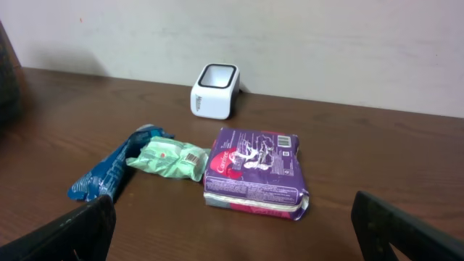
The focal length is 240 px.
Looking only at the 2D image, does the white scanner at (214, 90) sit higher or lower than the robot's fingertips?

higher

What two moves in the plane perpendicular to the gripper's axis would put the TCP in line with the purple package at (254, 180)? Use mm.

right 27mm, down 95mm

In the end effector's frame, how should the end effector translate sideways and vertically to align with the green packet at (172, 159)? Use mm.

left 83mm, down 108mm

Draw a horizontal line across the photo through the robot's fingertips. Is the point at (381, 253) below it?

yes

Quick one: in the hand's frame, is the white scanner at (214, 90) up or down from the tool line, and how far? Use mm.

down 55mm

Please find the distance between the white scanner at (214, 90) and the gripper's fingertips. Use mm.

around 401mm

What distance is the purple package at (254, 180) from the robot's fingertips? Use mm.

around 180mm

